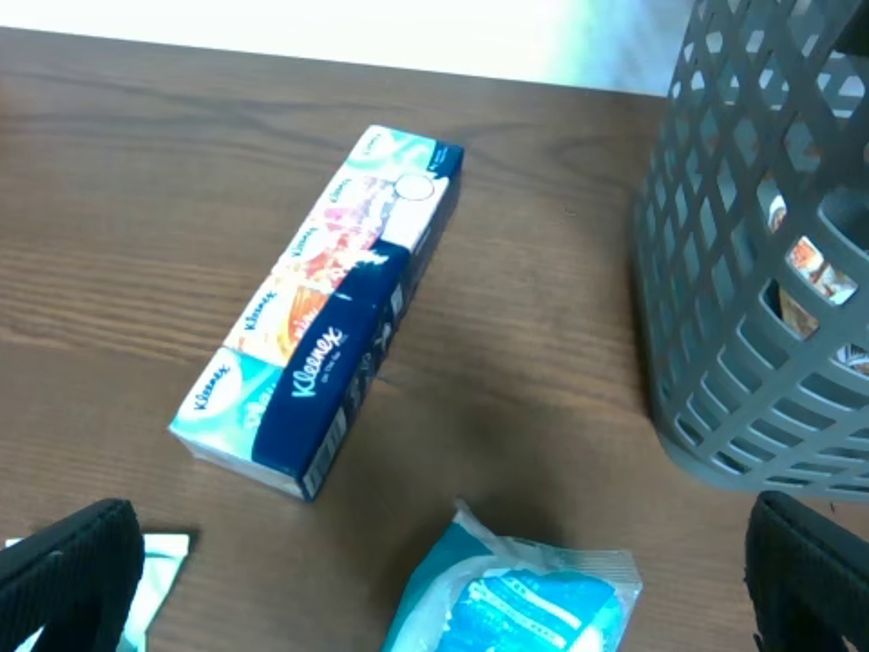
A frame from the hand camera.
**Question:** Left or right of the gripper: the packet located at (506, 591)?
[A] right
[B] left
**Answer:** [A] right

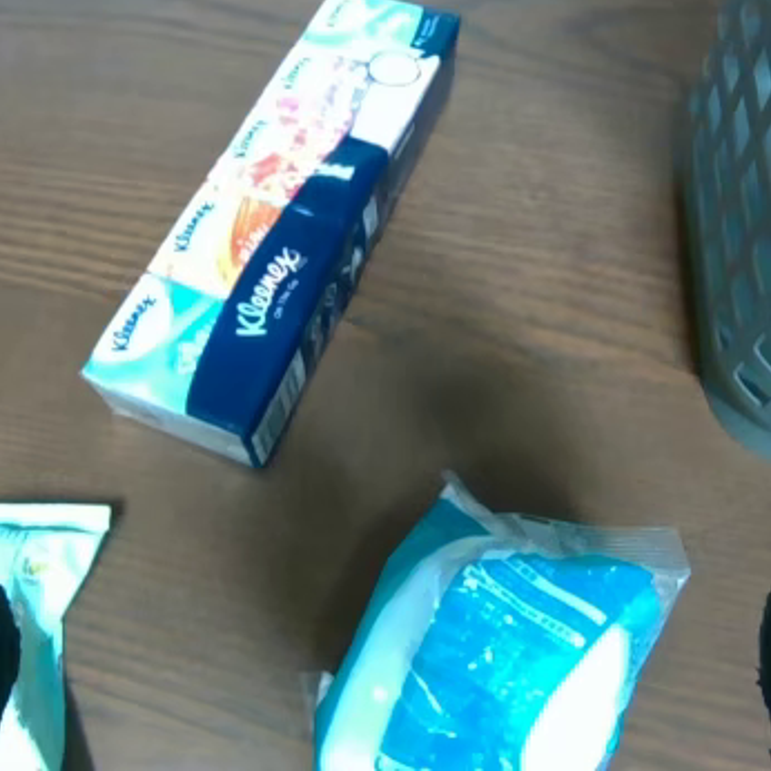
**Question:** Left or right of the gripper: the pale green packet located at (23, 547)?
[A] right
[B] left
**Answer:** [B] left

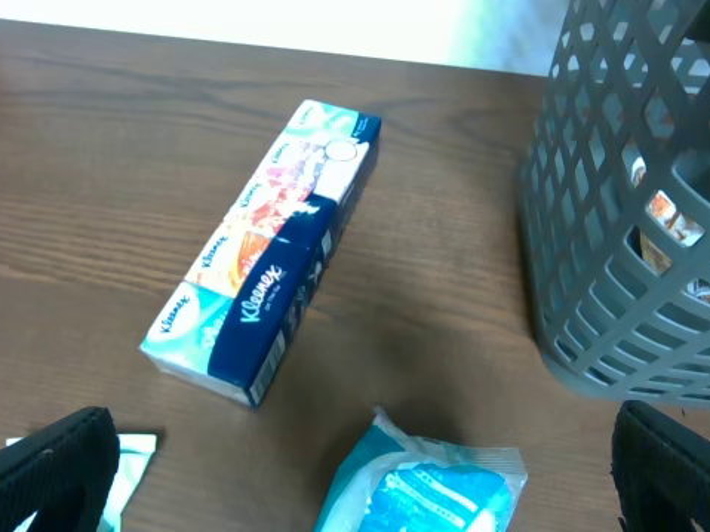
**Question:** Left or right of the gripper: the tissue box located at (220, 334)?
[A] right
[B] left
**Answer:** [B] left

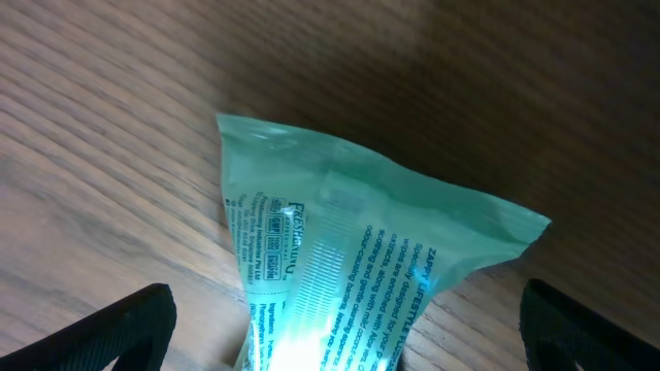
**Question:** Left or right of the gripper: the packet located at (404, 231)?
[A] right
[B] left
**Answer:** [A] right

